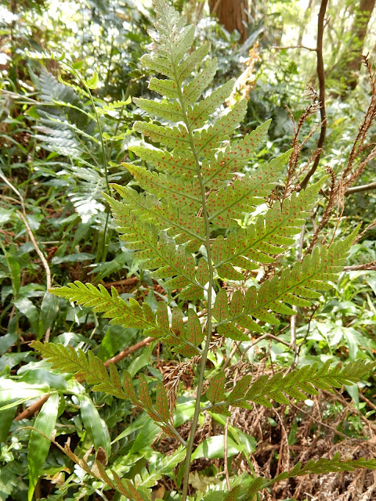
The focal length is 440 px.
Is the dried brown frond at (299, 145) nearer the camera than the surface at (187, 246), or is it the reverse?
The surface at (187, 246)
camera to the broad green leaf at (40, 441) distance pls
21.9 inches
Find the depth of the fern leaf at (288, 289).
15.1 inches
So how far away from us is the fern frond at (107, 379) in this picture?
15.5 inches
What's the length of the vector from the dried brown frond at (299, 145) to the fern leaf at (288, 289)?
9.6 inches
